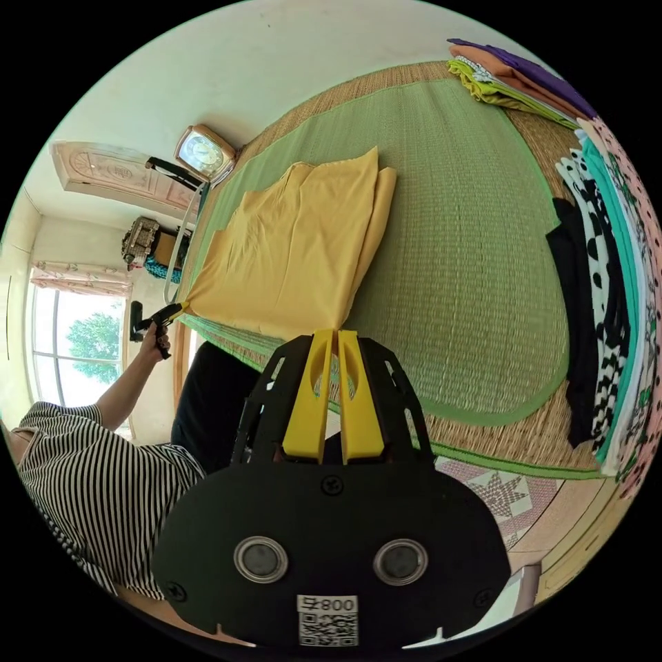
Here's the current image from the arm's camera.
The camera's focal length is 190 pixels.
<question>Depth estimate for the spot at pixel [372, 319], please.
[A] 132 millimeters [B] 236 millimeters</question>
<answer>B</answer>
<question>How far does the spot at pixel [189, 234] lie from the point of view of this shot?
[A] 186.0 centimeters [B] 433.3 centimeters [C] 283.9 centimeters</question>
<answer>A</answer>
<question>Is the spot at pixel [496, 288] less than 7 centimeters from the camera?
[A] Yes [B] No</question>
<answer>B</answer>
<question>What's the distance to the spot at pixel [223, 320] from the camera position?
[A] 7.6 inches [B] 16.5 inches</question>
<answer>B</answer>
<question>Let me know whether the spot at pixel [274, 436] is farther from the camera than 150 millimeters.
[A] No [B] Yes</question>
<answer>A</answer>
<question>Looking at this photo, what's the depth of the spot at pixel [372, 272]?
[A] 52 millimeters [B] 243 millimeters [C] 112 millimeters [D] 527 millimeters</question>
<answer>B</answer>
